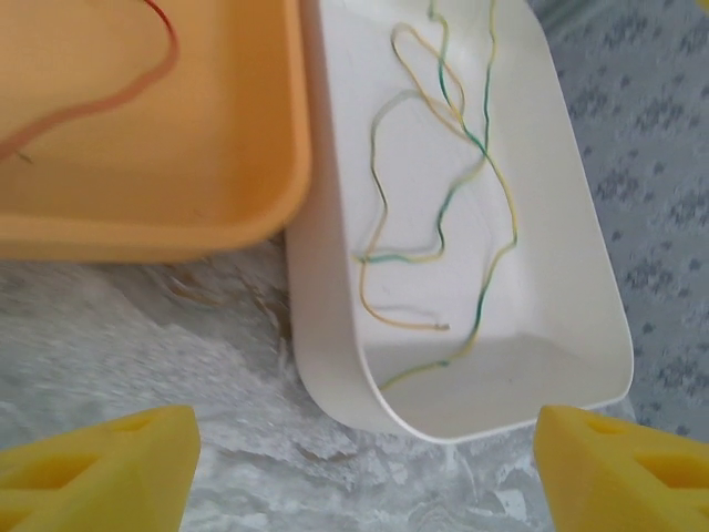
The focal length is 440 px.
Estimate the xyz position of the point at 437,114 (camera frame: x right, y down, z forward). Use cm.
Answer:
(7.0, -13.7, 39.2)

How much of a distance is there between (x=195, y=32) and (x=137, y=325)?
0.180 metres

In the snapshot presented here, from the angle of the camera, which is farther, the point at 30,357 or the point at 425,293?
the point at 425,293

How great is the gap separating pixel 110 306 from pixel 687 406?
1.860ft

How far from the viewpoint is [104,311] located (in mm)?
196

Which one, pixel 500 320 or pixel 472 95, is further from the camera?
pixel 472 95

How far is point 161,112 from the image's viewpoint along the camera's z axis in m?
0.235

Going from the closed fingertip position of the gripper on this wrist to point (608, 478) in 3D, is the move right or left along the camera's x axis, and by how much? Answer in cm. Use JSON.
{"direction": "right", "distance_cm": 3.8}

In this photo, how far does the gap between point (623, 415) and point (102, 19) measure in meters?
0.535

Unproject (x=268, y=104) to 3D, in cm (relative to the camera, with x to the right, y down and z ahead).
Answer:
(-4.9, -8.7, 23.2)

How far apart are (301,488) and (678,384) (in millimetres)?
463

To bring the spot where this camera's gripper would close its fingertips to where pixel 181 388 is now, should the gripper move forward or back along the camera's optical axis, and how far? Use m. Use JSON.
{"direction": "forward", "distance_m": 0.113}

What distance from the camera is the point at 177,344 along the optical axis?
0.692 ft

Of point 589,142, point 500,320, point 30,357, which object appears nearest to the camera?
point 30,357

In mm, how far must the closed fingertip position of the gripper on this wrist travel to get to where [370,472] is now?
180

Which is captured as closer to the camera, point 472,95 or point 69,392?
point 69,392

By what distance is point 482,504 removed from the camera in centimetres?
29.5

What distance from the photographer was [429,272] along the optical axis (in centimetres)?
32.8

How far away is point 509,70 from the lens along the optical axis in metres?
0.425

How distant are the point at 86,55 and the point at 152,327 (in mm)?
143

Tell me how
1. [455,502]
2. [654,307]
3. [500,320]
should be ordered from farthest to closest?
[654,307] > [500,320] > [455,502]

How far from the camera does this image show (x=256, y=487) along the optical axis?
0.698ft

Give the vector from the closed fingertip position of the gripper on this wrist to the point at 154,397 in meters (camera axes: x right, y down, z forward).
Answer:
(-0.096, 0.025, 0.105)

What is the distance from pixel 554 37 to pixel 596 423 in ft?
2.117

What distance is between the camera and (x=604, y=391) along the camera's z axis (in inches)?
11.57

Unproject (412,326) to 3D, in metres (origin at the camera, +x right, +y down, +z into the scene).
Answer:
(0.037, 0.042, 0.303)

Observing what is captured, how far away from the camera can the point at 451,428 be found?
210mm
